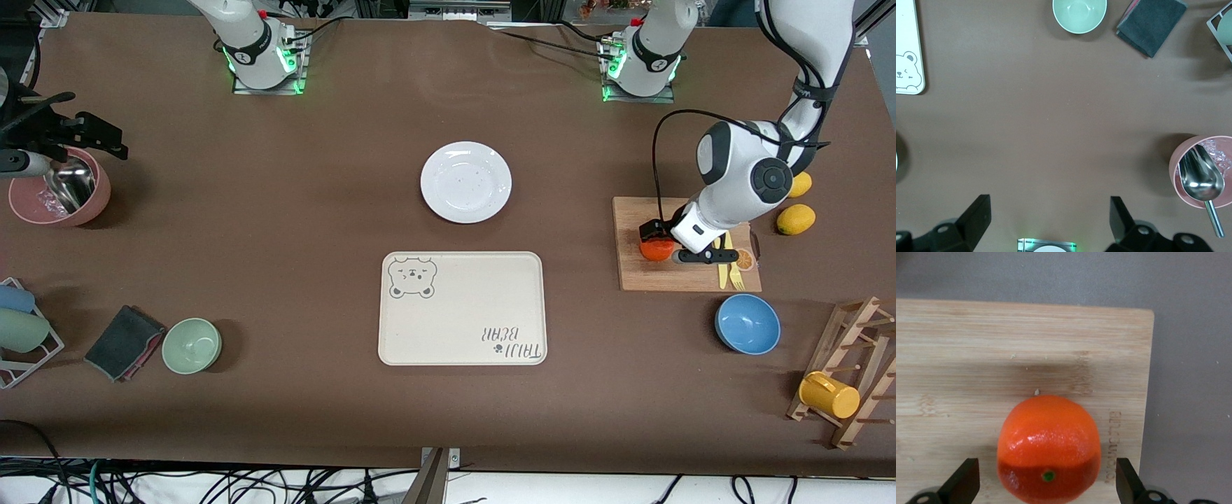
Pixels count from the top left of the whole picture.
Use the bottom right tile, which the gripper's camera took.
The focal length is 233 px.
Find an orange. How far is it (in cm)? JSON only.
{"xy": [1049, 438], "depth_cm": 13.9}
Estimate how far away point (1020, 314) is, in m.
0.177
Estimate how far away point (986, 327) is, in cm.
17.7
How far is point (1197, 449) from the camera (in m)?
0.221
